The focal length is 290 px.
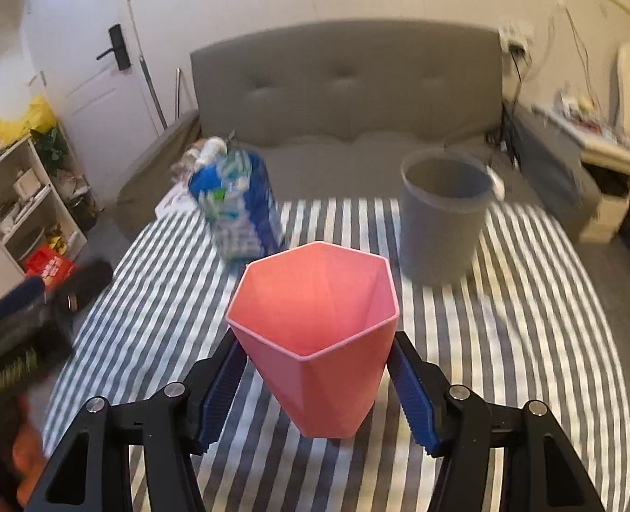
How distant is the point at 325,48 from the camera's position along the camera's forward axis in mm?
779

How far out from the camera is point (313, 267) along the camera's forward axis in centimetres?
14.3

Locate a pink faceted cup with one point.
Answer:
[318, 343]

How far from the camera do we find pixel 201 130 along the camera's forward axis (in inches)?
41.04

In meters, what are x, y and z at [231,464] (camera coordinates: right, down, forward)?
(-0.059, 0.145, 0.155)

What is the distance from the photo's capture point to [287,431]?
0.17 m

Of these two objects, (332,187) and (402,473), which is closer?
(402,473)

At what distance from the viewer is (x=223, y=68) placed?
86.1 cm

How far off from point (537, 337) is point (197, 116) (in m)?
1.24

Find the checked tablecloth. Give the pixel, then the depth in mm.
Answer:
(526, 343), 181 mm

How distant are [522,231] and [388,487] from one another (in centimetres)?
29.5

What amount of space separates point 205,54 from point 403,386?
1185 mm

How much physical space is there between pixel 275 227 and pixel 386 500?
9.17 inches

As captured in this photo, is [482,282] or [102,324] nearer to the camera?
[482,282]

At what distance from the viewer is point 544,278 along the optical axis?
0.22 m

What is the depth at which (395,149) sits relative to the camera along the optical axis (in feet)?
2.86

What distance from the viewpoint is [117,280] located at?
305 mm

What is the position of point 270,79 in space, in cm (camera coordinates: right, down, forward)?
(-15.8, -62.5, 87.2)
